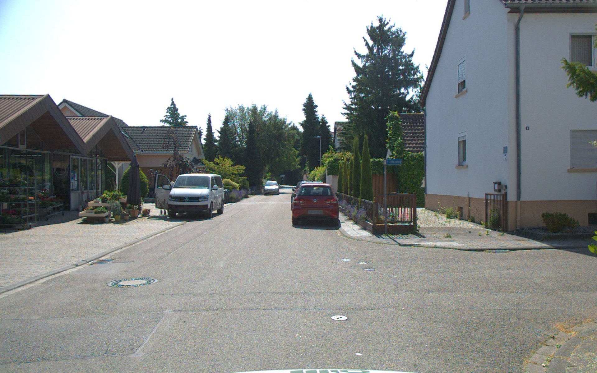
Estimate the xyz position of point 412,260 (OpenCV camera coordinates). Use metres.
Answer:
(2.18, 1.48, 10.07)

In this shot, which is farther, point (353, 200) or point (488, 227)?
point (353, 200)

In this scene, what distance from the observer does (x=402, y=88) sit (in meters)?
59.0

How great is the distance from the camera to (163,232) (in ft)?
55.1

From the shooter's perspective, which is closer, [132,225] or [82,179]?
[132,225]

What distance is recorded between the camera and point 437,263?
9799 mm

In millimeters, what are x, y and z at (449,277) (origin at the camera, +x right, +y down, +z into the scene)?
(2409, 1483, 8282)

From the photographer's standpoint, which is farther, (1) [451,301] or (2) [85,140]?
(2) [85,140]

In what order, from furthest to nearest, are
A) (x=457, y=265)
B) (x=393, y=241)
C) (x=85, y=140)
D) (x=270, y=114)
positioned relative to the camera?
(x=270, y=114)
(x=85, y=140)
(x=393, y=241)
(x=457, y=265)

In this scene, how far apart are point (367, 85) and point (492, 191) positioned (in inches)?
1620

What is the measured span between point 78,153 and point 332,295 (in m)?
22.2

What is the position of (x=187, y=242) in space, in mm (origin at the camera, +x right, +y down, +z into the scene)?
(-3207, 1559, 13905)

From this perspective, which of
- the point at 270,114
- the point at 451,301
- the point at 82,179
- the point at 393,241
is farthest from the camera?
the point at 270,114

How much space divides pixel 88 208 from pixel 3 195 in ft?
21.5

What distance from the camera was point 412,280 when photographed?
799cm

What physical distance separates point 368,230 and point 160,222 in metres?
9.26

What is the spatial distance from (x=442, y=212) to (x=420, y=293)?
49.1 feet

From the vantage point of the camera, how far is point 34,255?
11.8 meters

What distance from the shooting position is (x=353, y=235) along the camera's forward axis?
15.1m

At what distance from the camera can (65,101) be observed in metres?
39.9

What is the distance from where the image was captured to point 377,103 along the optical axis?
56.7 metres

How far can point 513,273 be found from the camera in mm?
8673

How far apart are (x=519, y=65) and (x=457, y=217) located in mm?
6534
